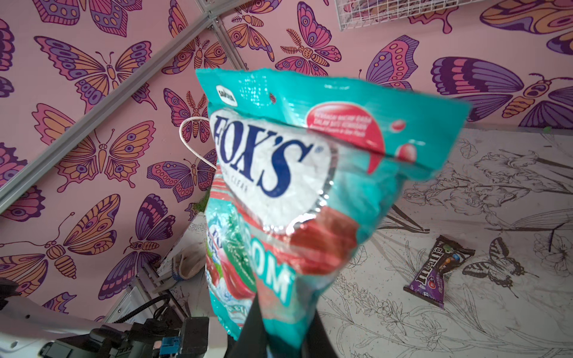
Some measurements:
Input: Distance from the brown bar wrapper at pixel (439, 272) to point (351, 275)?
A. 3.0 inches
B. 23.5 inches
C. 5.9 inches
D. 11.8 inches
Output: C
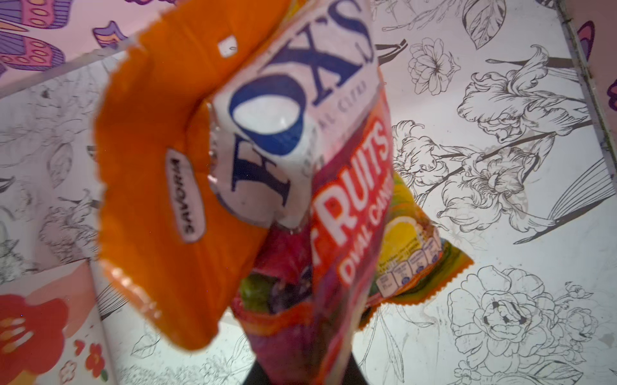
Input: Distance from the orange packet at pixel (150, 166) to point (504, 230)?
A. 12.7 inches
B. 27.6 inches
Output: A
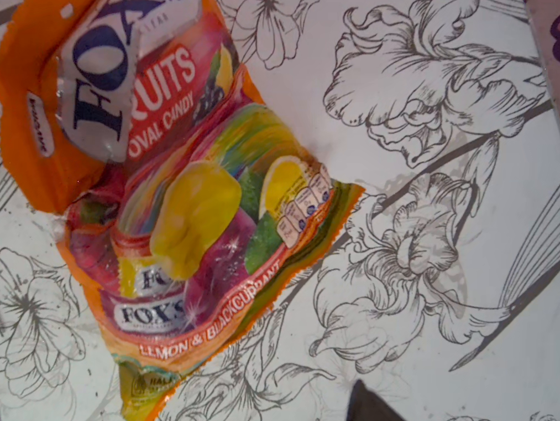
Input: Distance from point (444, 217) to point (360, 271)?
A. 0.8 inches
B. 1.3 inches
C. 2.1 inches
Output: C
